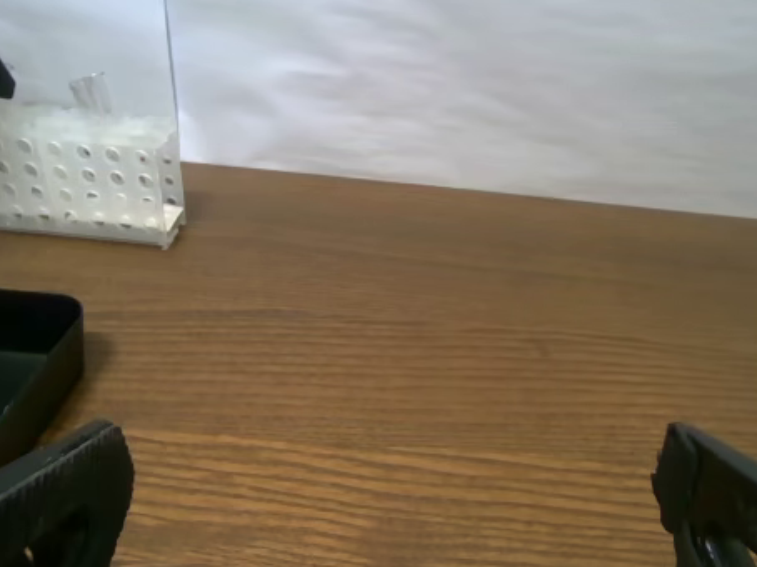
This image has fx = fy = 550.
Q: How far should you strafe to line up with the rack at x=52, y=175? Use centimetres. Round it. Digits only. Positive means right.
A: -27
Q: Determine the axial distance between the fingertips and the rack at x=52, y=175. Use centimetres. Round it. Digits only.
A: 34
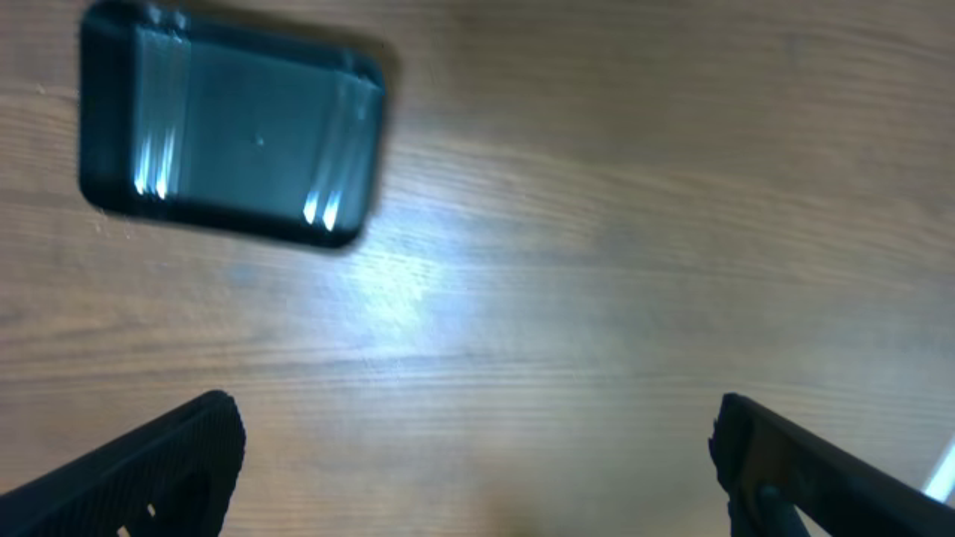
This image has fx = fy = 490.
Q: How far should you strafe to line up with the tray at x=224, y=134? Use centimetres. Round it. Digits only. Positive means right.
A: -18
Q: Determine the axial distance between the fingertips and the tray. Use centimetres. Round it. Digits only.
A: 27
